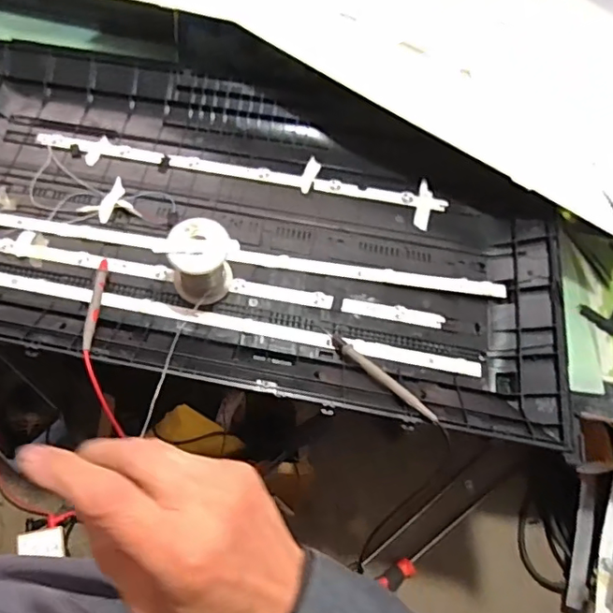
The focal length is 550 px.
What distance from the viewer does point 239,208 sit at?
25.26 inches

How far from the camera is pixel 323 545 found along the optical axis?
75.8 cm

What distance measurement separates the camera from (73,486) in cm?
22.5

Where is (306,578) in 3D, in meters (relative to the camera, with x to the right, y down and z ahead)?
(-0.001, 0.140, 0.280)

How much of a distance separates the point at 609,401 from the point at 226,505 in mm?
513

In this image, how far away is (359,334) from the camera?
58.3 cm

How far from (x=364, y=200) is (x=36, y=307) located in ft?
1.266

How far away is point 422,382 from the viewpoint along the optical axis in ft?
1.820

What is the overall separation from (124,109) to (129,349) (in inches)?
13.64

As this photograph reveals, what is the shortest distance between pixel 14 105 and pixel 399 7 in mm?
498

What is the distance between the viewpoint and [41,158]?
0.641 metres

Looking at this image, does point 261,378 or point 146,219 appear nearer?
point 261,378

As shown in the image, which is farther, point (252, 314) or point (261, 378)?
point (252, 314)

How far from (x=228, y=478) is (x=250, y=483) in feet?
0.043

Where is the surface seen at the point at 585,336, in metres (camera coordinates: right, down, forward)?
(0.300, 0.034, 0.646)

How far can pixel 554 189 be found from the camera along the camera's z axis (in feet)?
2.096

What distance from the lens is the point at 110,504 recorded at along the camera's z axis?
0.225 meters

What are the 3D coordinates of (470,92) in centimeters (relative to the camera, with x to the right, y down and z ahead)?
(18.9, -25.2, 70.1)

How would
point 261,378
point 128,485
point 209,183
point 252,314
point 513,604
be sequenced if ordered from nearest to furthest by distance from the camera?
point 128,485 < point 261,378 < point 252,314 < point 209,183 < point 513,604

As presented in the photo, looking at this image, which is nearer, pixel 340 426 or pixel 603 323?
pixel 603 323

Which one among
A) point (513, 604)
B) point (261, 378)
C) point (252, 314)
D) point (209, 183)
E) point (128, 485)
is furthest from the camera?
point (513, 604)

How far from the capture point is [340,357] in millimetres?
567

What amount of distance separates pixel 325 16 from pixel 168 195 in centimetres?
30.2
